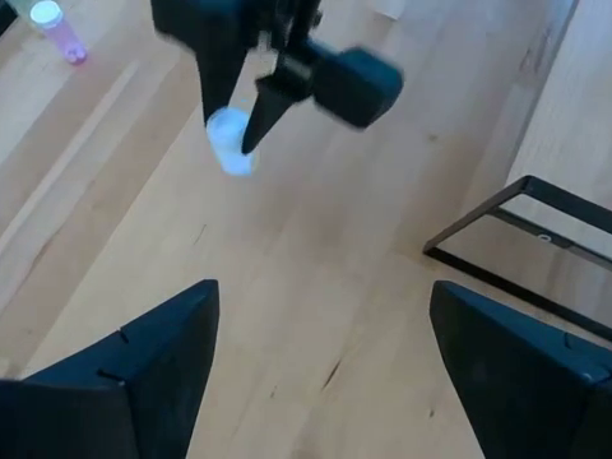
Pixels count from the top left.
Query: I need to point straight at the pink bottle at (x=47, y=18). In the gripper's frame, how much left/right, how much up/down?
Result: 9.3 in left, 4.5 in up
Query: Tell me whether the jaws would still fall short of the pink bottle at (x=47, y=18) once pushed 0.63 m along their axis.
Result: Nope
